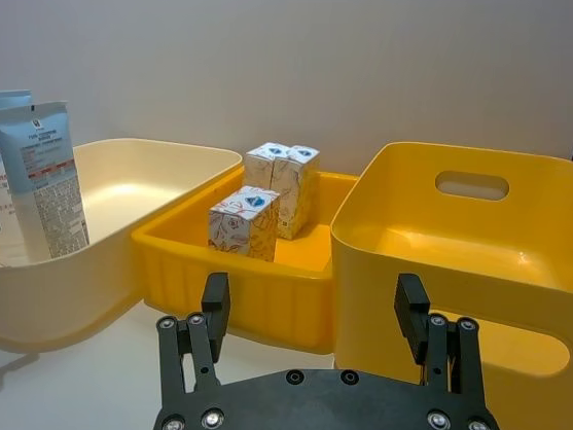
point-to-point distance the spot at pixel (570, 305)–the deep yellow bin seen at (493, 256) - 29.3 cm.
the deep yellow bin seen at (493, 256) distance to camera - 46.7 cm.
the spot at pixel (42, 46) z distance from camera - 62.5 cm.
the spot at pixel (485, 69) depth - 42.4 cm.
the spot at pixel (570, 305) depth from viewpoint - 19.3 cm.
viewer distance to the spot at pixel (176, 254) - 32.2 cm.
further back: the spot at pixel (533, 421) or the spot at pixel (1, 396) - The spot at pixel (1, 396).
